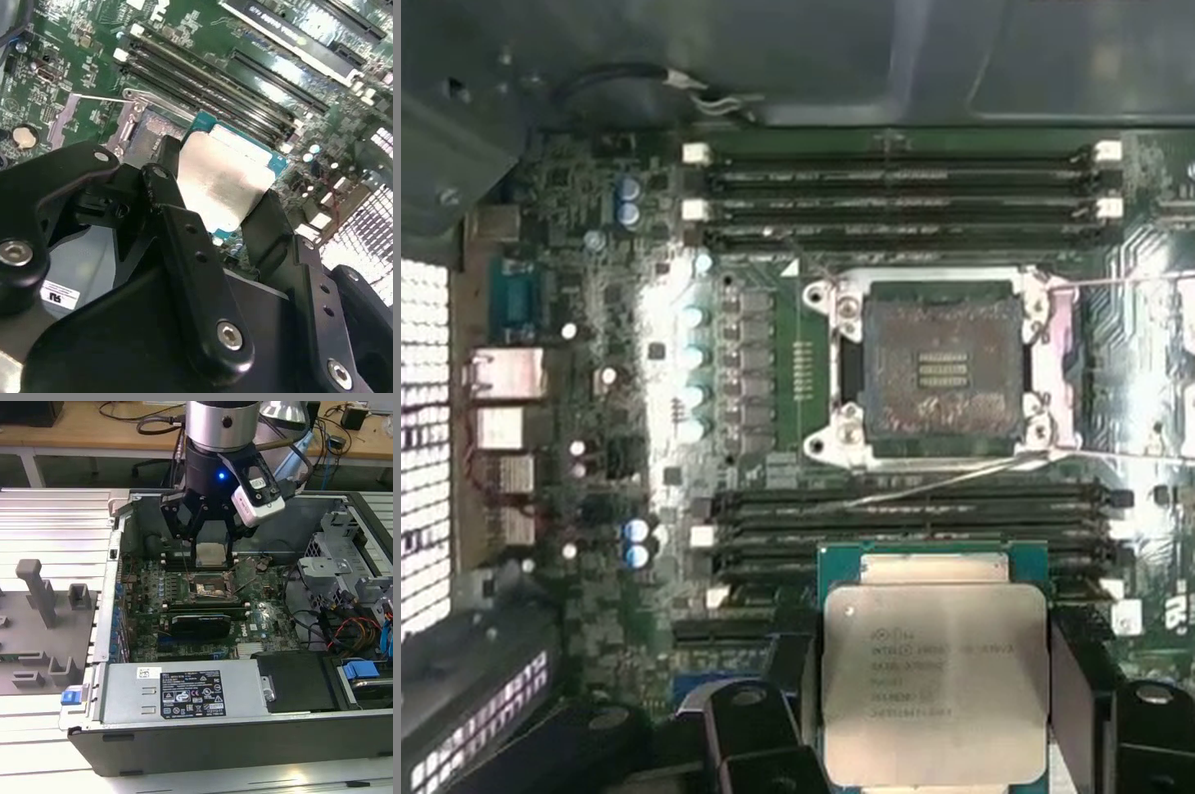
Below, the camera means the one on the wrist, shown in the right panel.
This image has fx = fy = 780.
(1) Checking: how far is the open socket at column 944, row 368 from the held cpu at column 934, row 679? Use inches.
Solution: 6in
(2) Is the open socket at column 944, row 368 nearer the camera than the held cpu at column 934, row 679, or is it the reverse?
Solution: The held cpu
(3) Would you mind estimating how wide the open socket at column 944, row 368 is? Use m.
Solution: 0.09m
